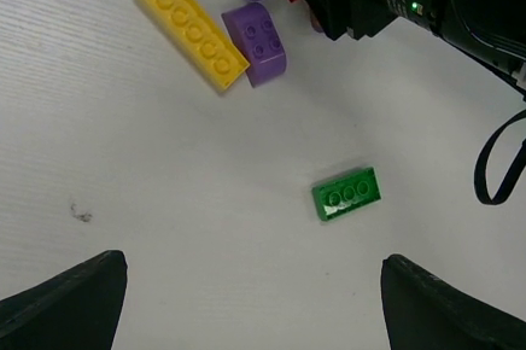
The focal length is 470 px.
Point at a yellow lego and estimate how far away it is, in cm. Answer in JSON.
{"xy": [171, 5], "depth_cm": 35.1}
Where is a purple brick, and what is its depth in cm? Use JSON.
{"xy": [250, 25], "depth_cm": 36.5}
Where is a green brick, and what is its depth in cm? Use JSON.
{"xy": [340, 196], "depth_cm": 41.4}
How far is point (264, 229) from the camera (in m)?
0.397
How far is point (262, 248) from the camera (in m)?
0.397
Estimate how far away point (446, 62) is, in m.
0.481
